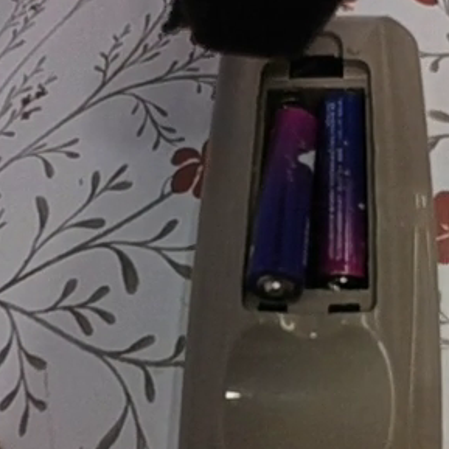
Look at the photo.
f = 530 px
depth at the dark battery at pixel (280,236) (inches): 4
